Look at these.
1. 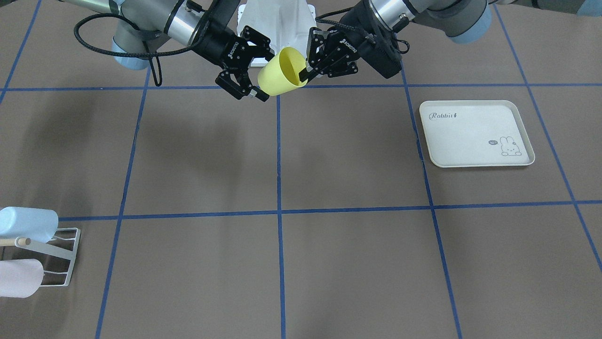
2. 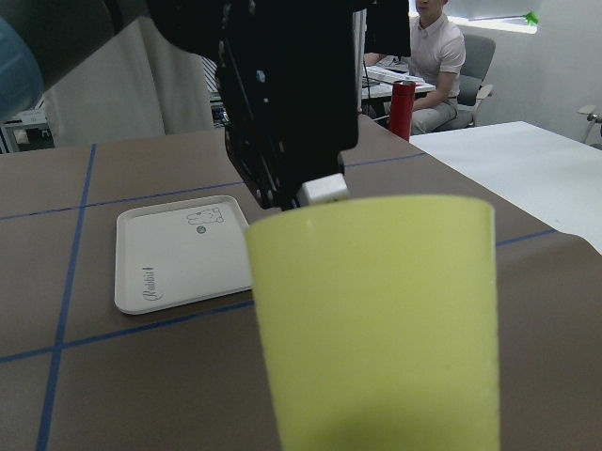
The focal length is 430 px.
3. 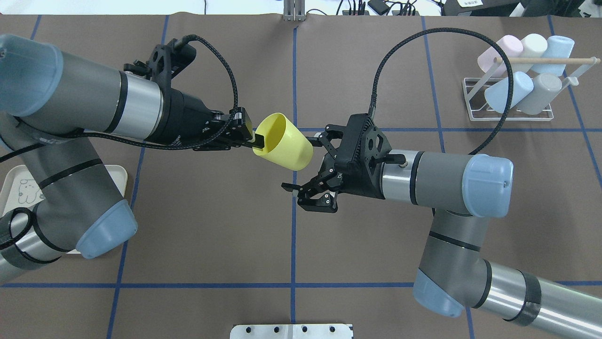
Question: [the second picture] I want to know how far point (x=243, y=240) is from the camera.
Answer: 75.4cm.

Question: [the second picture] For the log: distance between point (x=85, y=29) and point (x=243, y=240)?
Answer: 50.0cm.

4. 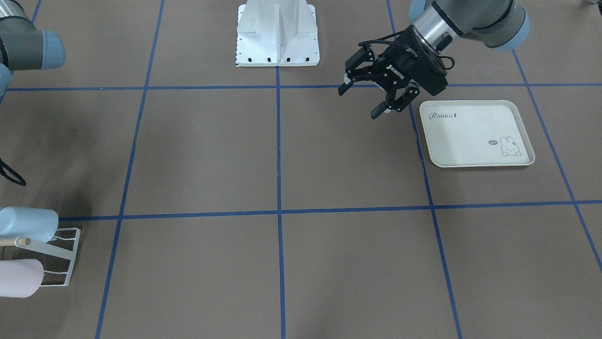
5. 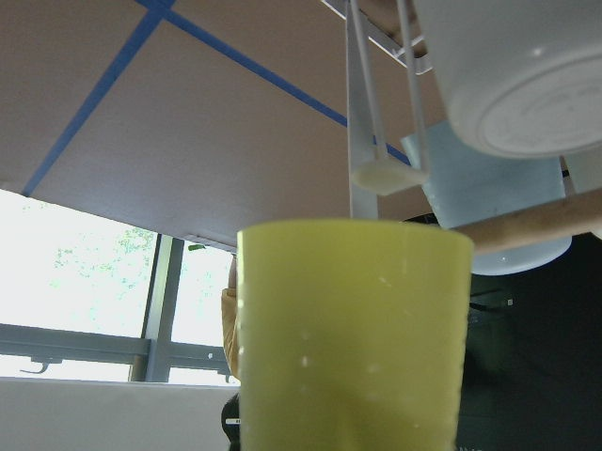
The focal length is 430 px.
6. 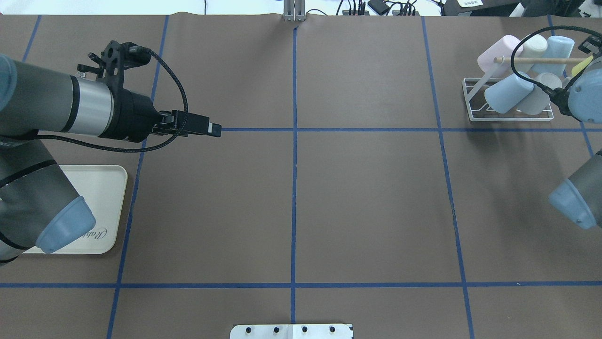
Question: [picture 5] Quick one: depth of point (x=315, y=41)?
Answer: 30.4cm.

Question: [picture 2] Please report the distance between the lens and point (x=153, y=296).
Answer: 62.1cm.

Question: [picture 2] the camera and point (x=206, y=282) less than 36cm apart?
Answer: No.

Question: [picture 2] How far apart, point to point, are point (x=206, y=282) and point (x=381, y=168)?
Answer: 53.9cm.

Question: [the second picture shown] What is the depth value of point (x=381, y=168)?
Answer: 101.7cm.

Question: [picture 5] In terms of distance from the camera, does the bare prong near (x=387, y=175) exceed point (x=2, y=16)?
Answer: No.

